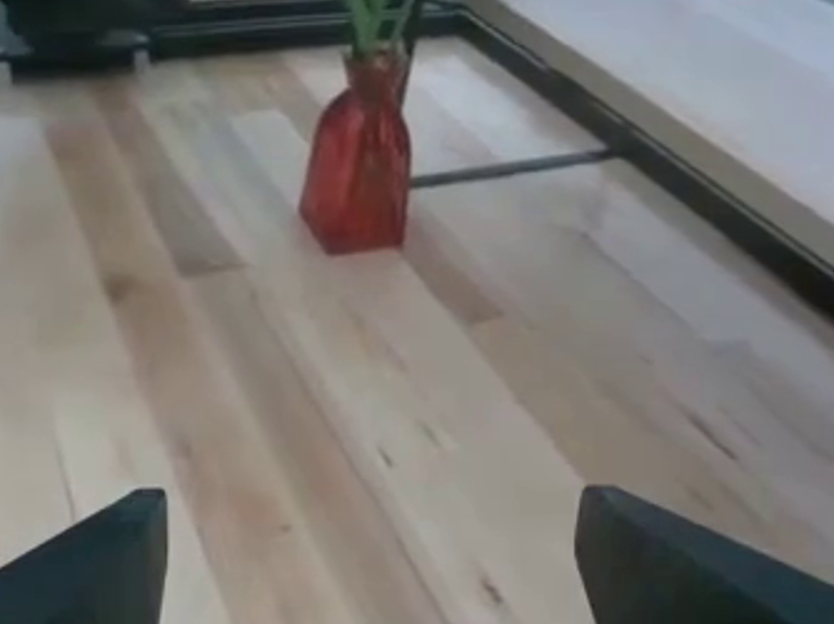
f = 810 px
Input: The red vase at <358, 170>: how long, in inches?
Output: about 4.2 inches
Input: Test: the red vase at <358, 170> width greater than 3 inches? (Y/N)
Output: N
